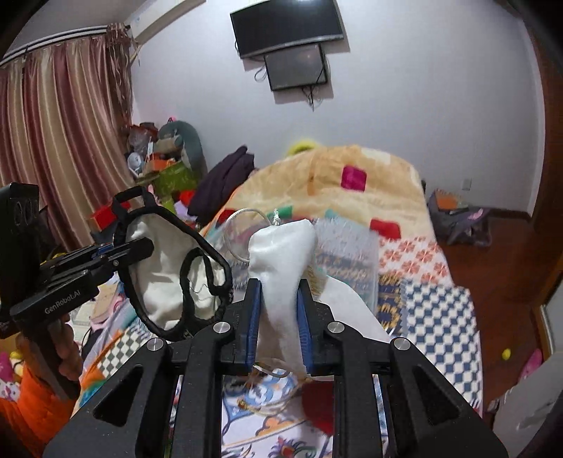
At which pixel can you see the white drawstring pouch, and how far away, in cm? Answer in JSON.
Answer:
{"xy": [282, 260], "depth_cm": 11.6}

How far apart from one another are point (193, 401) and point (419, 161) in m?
1.672

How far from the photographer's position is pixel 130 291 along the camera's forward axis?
0.154 m

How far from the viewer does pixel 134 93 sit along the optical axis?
1.593m

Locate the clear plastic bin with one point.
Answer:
[345,260]

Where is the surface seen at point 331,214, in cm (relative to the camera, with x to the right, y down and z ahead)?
(14.4, -5.0, 53.7)

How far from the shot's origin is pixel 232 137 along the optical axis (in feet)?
5.342

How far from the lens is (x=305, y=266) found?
0.384 ft

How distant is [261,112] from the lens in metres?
1.436

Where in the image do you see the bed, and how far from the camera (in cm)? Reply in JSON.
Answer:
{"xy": [436, 303], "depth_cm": 24.8}

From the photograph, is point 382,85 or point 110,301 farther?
point 382,85

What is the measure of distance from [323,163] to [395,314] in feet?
1.935

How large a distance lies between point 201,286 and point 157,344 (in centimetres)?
11.8

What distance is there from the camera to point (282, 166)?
2.654 feet

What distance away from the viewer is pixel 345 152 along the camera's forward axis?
28.48 inches

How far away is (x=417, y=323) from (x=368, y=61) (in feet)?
4.856

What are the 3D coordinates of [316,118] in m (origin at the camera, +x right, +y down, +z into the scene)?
(0.285, -0.795, 1.342)

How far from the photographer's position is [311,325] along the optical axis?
8.1 cm

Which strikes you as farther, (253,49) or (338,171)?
(253,49)

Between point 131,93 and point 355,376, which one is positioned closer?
point 355,376
